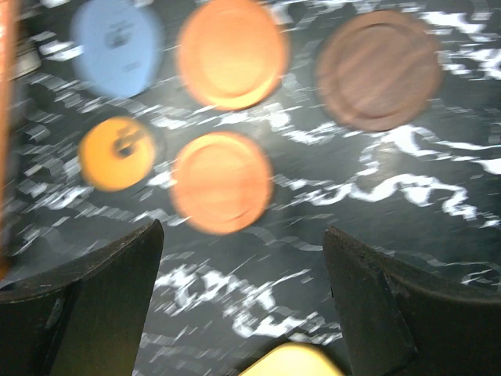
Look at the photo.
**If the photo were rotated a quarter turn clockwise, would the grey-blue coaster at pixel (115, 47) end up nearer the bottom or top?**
top

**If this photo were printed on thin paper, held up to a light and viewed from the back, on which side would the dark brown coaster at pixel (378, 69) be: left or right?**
left

